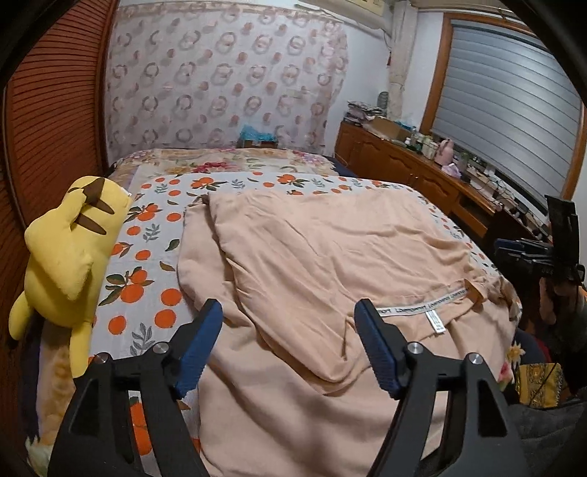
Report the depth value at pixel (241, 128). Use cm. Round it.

Approximately 186 centimeters

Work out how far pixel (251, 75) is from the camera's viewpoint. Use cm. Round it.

Approximately 156 centimeters

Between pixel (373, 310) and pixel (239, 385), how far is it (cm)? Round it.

Approximately 11 centimeters

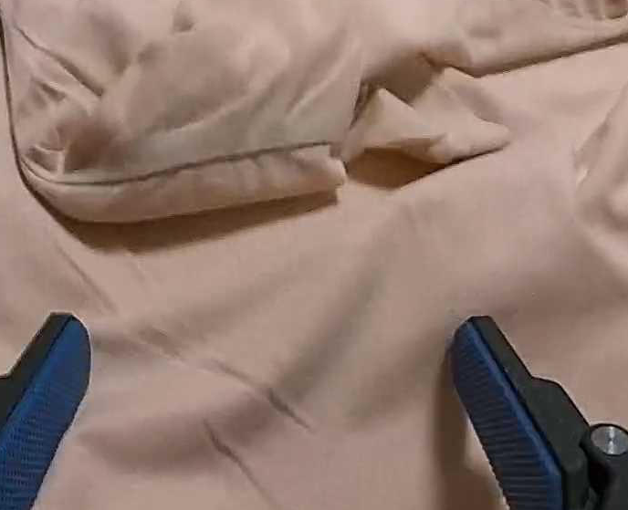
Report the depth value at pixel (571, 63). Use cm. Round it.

Approximately 20 centimeters

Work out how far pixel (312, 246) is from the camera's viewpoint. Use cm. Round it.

Approximately 13 centimeters

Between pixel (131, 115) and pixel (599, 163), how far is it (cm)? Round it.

Approximately 14 centimeters

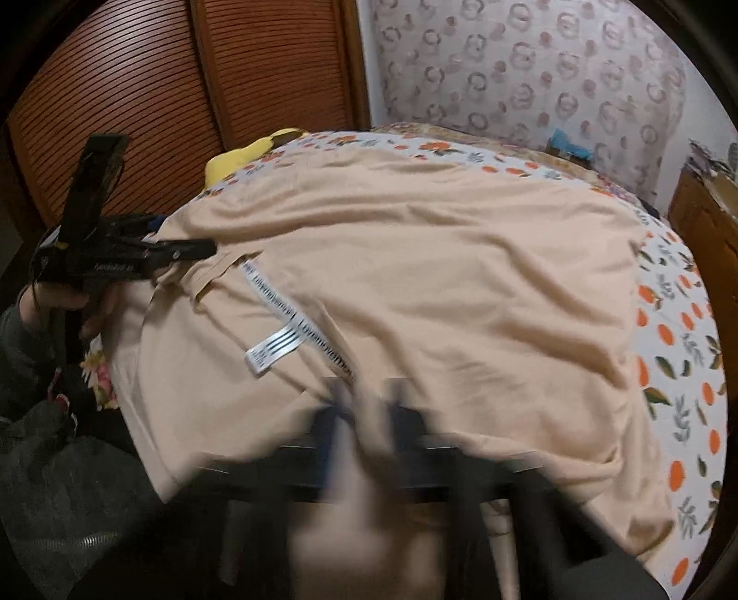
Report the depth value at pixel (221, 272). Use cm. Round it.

Approximately 19 centimeters

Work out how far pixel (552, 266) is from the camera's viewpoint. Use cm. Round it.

Approximately 15 centimeters

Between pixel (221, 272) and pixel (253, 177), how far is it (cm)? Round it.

Approximately 18 centimeters

